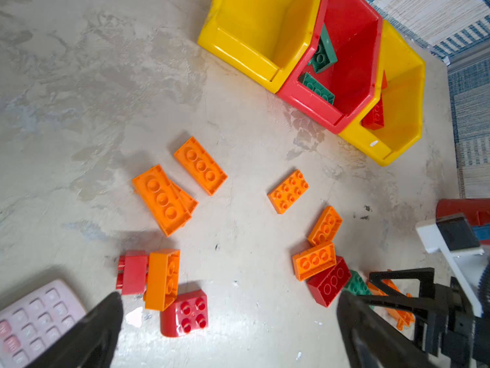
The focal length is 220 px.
In a mirror-image copy of the picture, is the green studded plastic brick @ (329, 95) farther right than the orange brick @ (193, 157)?
no

Looking at this photo, which side of the green studded plastic brick @ (329, 95) holds the orange brick @ (193, 157), right or left?
left

If each object's y is its pixel distance from the top edge of the image, which is nearer zero, the orange brick @ (193, 157) or the green studded plastic brick @ (329, 95)?
the green studded plastic brick

